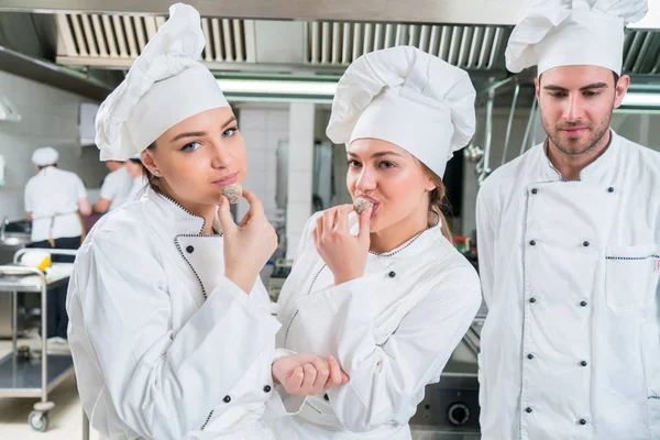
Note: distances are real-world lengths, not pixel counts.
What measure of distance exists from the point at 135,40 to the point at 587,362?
6.92 feet

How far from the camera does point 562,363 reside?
179 centimetres

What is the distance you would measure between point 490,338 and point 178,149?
1223 millimetres

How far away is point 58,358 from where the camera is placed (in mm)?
4648

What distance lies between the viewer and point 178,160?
119cm

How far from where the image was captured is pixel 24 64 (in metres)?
3.41

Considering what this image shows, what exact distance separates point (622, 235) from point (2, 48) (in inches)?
107

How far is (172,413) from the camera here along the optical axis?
1.04 m

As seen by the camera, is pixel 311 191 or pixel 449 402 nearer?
pixel 449 402

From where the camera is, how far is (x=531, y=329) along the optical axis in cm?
183

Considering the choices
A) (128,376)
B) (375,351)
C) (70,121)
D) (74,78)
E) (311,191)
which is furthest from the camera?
(70,121)

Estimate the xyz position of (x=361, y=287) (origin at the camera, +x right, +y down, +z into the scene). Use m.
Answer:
(0.07, 0.14, 1.26)

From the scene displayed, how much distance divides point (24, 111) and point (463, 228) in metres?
5.25

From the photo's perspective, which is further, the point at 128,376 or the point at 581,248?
the point at 581,248

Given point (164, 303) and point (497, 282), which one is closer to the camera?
point (164, 303)

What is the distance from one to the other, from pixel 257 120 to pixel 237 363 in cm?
666

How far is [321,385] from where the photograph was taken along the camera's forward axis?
120 cm

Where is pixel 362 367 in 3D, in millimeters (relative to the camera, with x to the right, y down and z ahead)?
(67, 306, 1244)

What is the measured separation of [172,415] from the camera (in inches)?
41.0

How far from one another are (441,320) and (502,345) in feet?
2.16

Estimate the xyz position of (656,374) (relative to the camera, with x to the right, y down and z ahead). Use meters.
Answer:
(0.95, 0.45, 1.76)

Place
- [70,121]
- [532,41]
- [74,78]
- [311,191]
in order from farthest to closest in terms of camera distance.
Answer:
[70,121] > [311,191] > [74,78] > [532,41]

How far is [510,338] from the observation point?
1.87m
